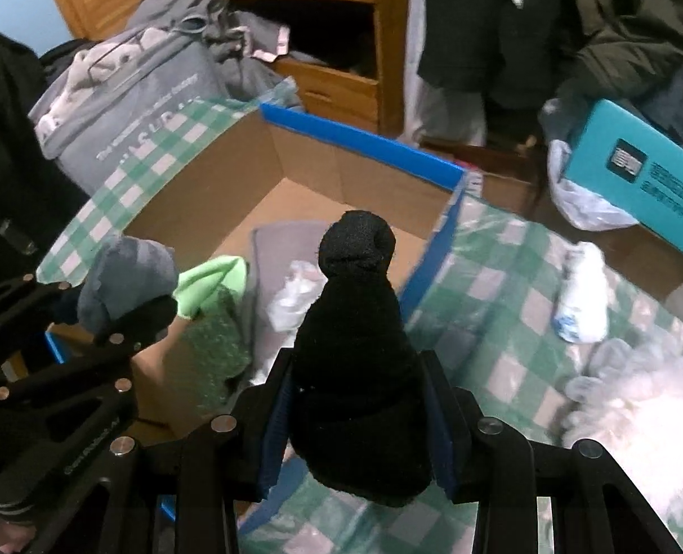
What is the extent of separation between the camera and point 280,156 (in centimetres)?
37.7

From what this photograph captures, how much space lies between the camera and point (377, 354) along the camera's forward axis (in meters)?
0.099

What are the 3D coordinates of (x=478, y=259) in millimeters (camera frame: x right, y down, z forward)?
(132, -17, 319)

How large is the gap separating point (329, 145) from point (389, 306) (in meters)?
0.247

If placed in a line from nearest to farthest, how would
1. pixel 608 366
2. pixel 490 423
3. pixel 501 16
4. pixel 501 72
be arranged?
pixel 490 423 < pixel 608 366 < pixel 501 16 < pixel 501 72

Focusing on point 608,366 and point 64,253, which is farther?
point 64,253

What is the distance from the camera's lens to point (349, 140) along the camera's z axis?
0.947 feet

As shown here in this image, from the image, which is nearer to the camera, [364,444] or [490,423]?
[490,423]

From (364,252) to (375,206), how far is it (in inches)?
9.87

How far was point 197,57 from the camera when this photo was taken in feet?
1.644

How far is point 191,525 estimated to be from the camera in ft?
0.151

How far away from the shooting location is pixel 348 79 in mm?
753

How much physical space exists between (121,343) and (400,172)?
24.3cm

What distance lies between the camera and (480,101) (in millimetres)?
689

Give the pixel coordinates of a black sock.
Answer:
(355, 348)

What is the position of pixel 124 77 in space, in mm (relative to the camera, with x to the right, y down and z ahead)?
(-361, -323, 418)

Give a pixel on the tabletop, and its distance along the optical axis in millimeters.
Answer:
(513, 303), 280 millimeters

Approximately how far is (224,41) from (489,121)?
0.724m

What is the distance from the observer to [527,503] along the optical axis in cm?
4.8
